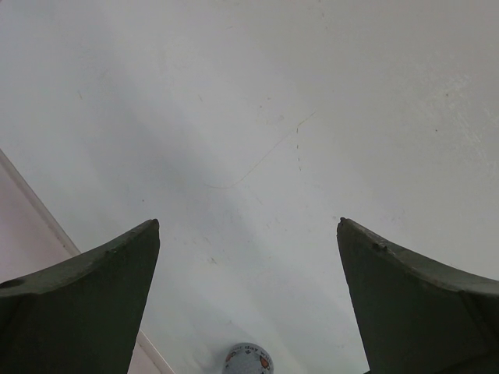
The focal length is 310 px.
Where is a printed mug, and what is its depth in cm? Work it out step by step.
Position in the image: (248, 360)
Edges: (225, 358), (270, 358)
Size in pixels = 270 − 225 = 45 px
Actual size ≈ 6.2 cm
Depth = focal length × actual size / size in pixels = 310 × 6.2 / 45 = 42.7 cm
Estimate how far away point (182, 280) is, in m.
0.430
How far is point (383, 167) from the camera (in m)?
0.348
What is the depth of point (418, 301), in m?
0.077
